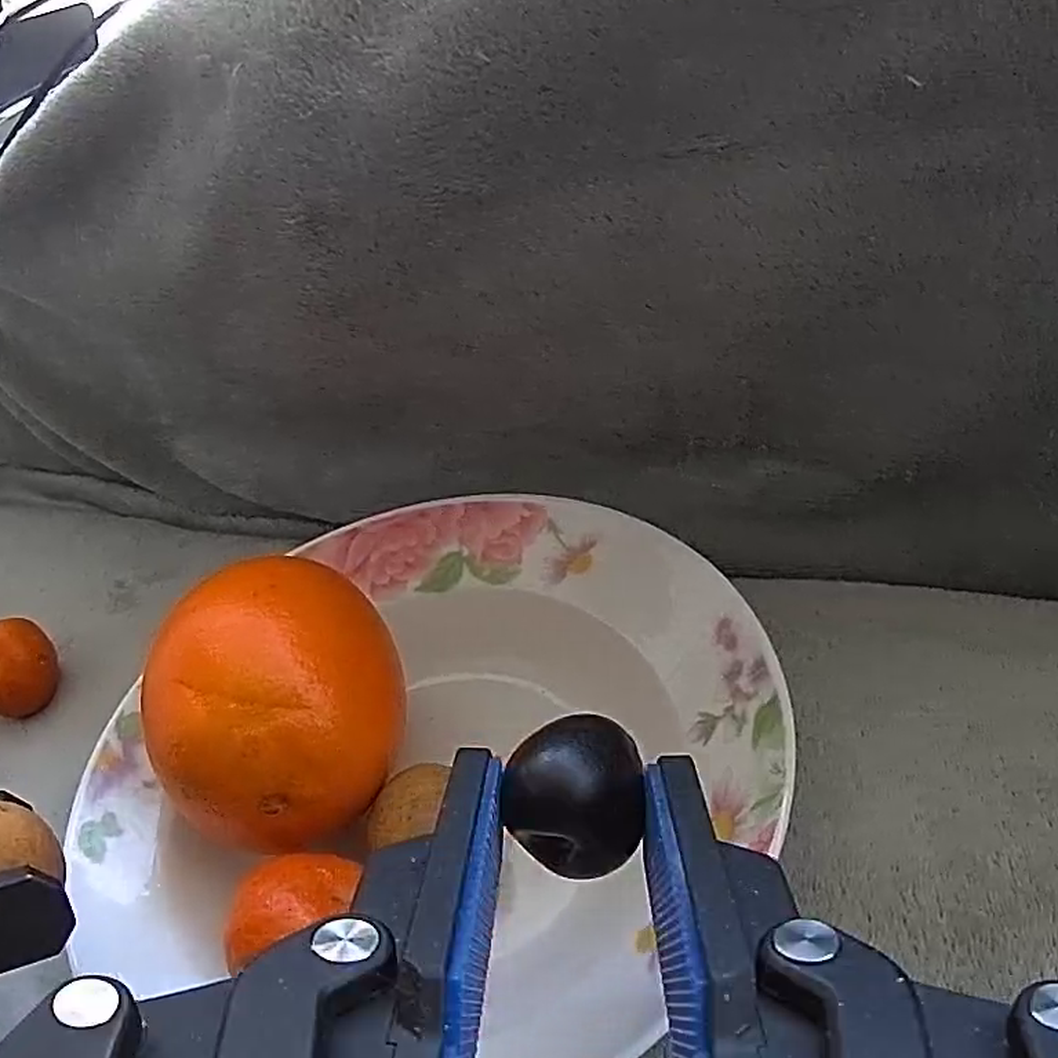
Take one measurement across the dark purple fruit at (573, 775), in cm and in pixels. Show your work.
Actual size: about 2.4 cm
Endpoints: (573, 715), (573, 880)
Size in the image = 880 - 715 = 165 px
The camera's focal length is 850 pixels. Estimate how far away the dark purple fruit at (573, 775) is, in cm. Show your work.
Depth = focal length * actual size / size in the image = 850 * 2.4 / 165 = 12.4 cm
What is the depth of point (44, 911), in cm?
12.4
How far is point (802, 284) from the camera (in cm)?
17.7
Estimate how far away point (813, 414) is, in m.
0.203
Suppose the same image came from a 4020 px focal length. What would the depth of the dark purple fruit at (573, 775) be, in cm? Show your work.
Depth = focal length * actual size / size in the image = 4020 * 2.4 / 165 = 58.5 cm
